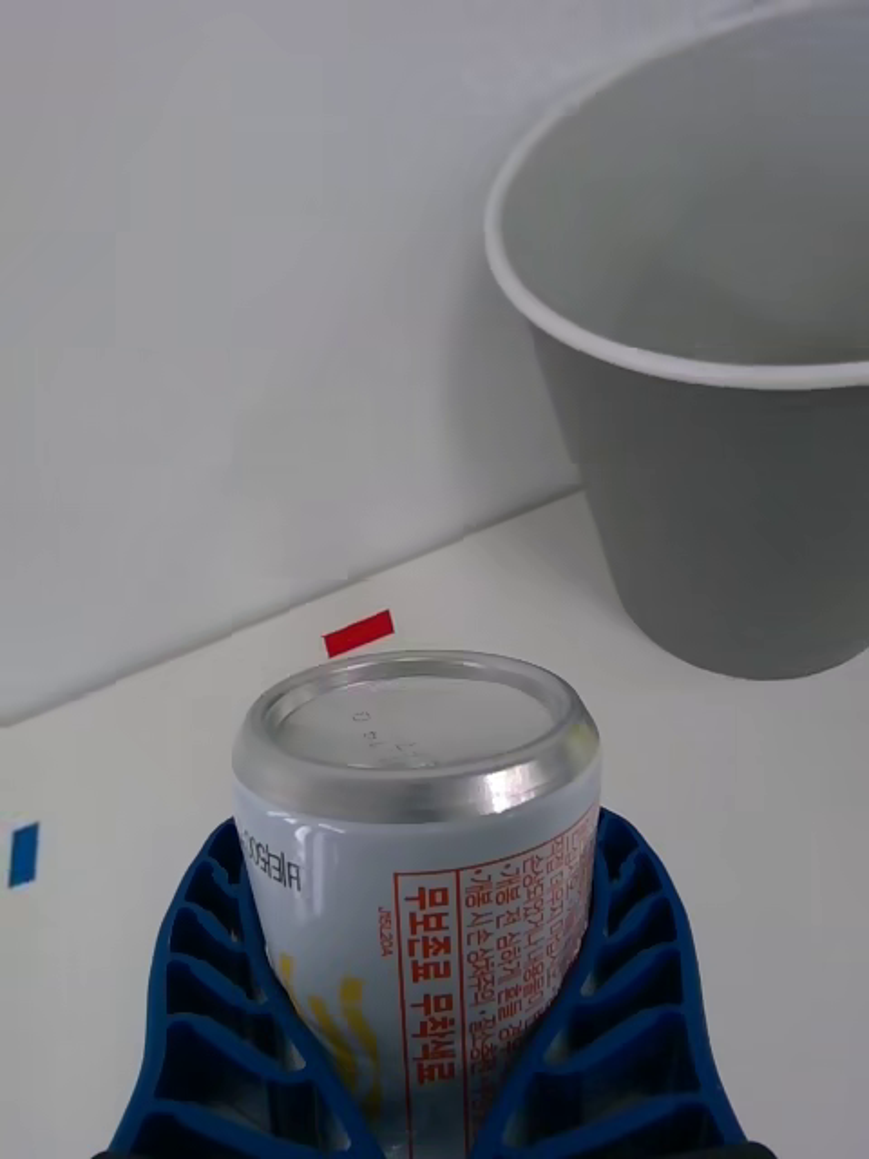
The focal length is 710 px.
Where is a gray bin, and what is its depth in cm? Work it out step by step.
Position in the image: (692, 279)
Edges: (678, 51), (678, 654)
Span in pixels = 654 − 51 = 603 px
Physical span ≈ 26.8 cm
Distance from the camera = focal length × physical span ÷ span in pixels = 710 × 26.8 ÷ 603 = 31.6 cm
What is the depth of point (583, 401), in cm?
23.8
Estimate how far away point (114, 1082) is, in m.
0.346
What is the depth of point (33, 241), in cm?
27.2
